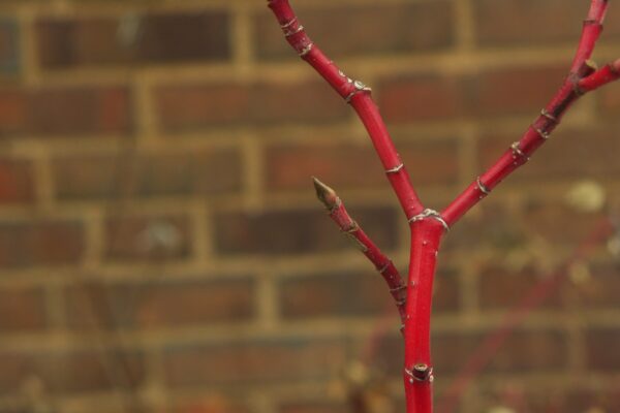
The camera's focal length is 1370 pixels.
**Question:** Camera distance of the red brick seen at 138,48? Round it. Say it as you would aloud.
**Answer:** one hundred fifty-five centimetres

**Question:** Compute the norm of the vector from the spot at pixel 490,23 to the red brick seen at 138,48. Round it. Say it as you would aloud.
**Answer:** forty centimetres

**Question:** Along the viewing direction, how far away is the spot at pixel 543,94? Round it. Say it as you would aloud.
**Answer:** one hundred fifty-five centimetres

